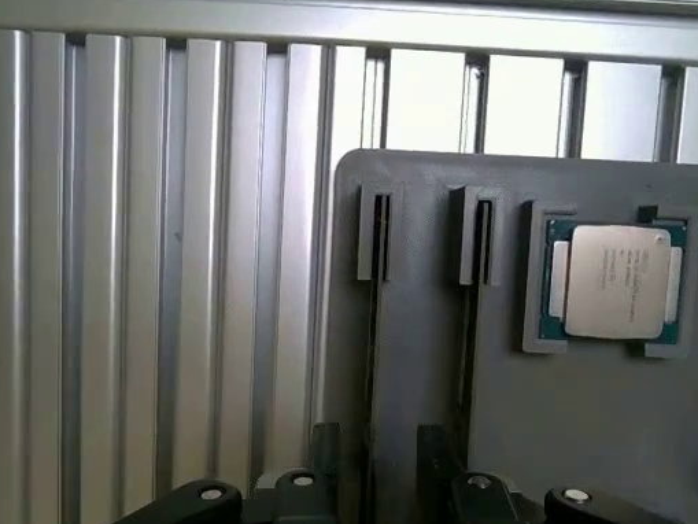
The span of the processor chip located at (x=617, y=262) from edge to edge is 3.8 cm.
